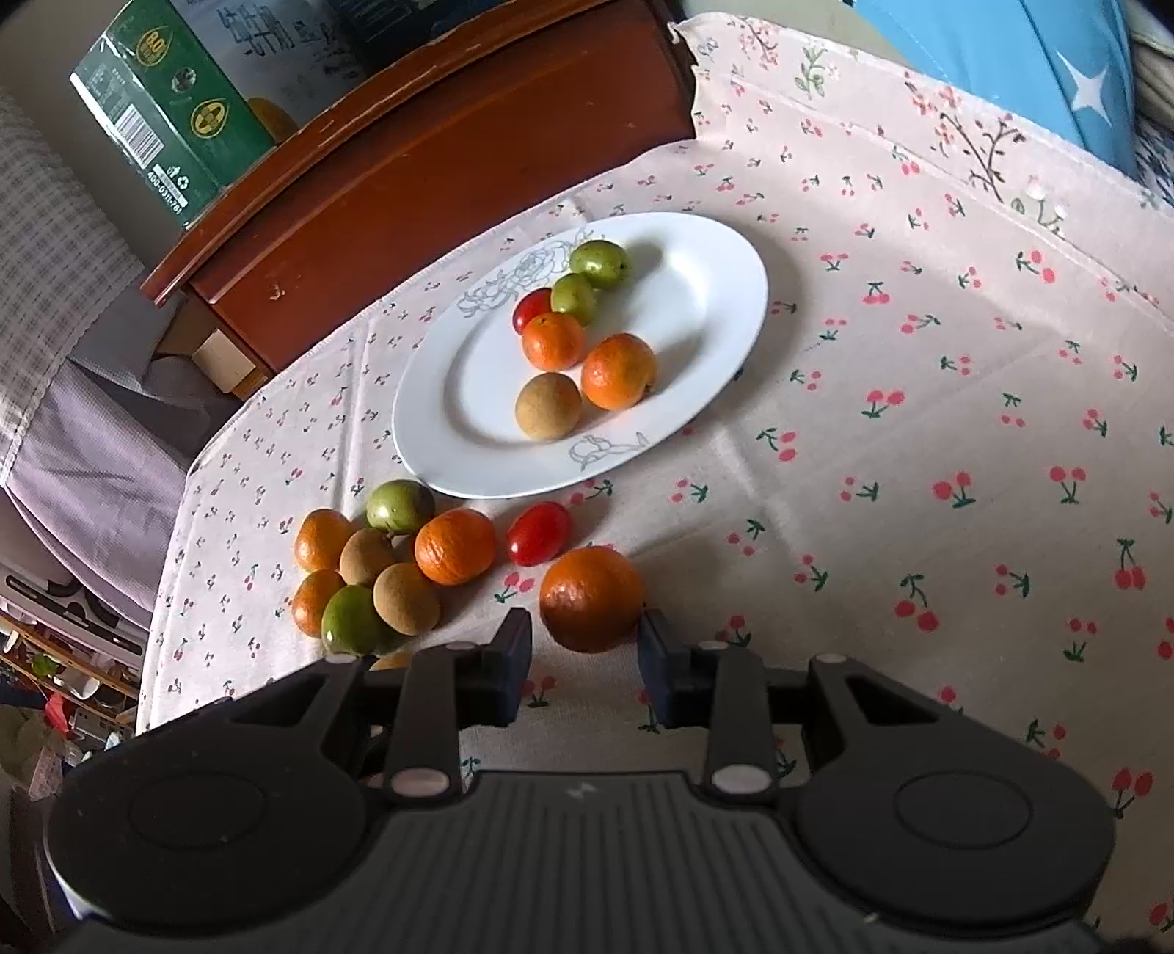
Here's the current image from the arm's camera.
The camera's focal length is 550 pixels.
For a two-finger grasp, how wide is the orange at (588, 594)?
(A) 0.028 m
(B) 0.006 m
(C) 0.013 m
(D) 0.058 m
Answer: A
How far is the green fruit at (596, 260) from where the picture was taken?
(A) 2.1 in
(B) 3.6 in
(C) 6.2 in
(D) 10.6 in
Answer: D
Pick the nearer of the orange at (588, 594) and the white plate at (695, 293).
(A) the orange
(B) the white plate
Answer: A
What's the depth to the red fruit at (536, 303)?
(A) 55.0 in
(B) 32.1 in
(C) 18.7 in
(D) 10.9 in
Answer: D
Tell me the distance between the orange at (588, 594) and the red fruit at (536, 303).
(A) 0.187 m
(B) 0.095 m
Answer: A
